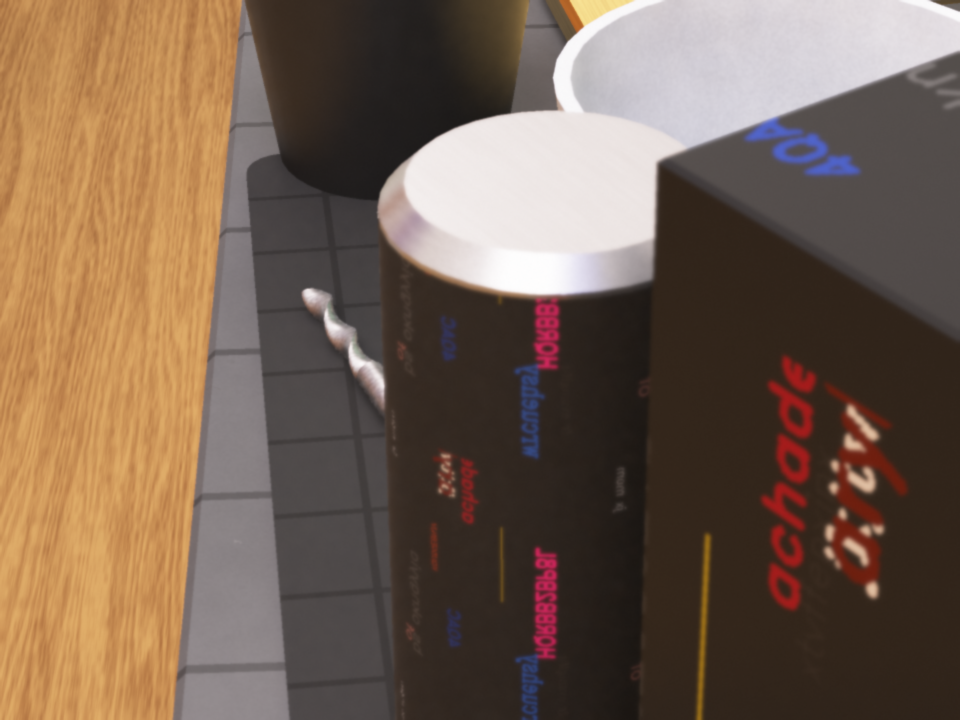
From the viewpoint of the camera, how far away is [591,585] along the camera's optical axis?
15.35 inches

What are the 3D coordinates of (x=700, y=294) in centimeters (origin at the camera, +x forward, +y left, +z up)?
(32.0, -2.7, 0.8)

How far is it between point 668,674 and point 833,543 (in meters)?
0.050

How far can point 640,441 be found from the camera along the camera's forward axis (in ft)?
1.243

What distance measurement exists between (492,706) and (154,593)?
1.668m

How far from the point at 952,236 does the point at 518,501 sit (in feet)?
0.335

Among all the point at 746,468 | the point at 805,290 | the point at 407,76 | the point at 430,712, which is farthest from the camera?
the point at 407,76

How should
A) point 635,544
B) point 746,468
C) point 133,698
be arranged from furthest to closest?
1. point 133,698
2. point 635,544
3. point 746,468

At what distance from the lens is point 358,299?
0.614 meters

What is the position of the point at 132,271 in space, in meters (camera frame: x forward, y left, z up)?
(2.478, 0.336, 0.086)

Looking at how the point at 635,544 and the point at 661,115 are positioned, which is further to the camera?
the point at 661,115

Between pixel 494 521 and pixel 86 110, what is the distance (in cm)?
244.2

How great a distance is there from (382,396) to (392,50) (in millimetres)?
102

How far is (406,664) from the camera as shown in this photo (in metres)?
0.417

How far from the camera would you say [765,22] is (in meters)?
0.519

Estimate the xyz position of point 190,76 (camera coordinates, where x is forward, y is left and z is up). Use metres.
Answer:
(2.839, 0.321, 0.314)

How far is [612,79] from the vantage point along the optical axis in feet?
1.662

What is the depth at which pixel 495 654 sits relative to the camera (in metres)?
0.399

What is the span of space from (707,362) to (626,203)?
5.8 cm

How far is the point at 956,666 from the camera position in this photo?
30.1 centimetres

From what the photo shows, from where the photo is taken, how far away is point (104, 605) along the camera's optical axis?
2034 mm

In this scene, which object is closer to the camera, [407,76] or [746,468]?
[746,468]

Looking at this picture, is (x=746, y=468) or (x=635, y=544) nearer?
(x=746, y=468)
